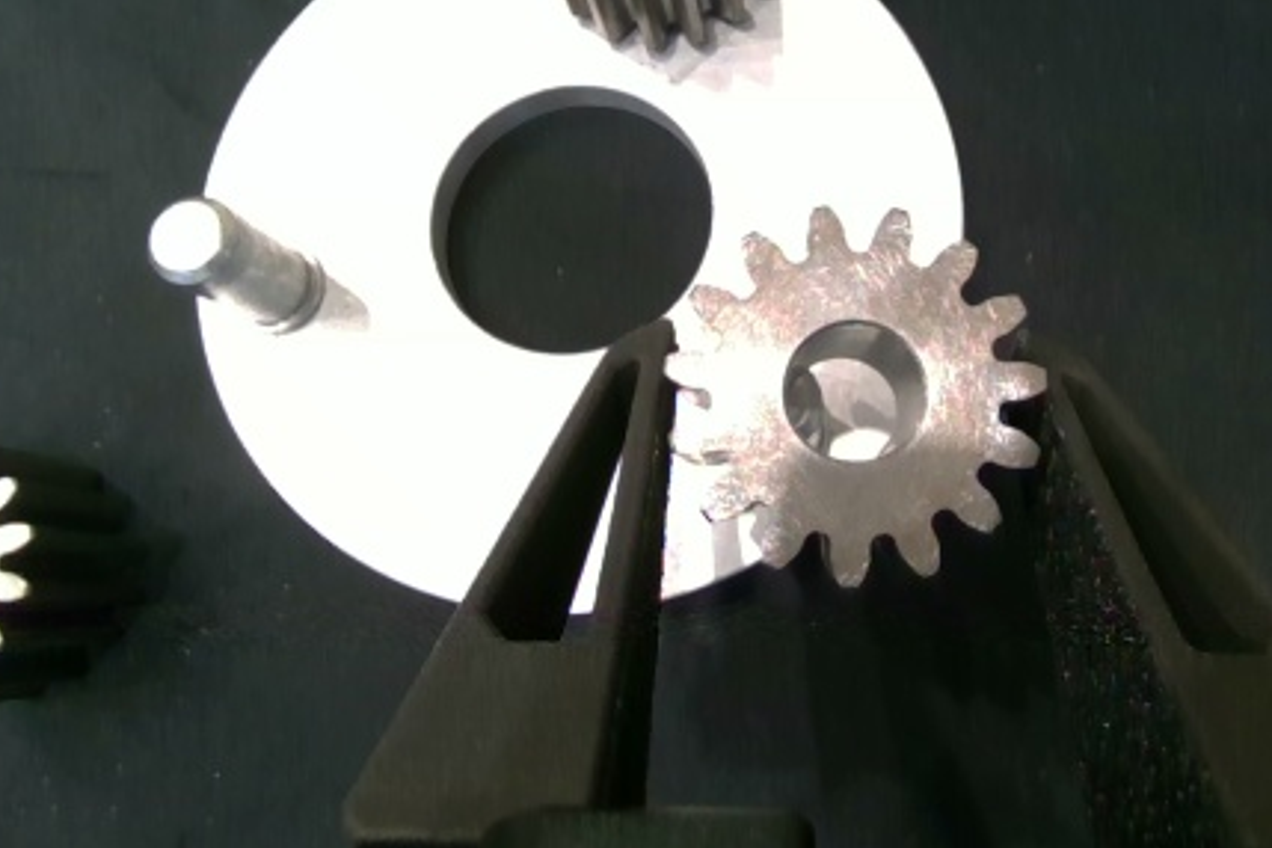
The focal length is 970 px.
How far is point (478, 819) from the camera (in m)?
0.06
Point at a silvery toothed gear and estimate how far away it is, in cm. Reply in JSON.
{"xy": [852, 312], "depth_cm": 10.6}
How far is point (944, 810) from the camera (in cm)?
15.2
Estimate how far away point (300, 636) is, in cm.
16.2
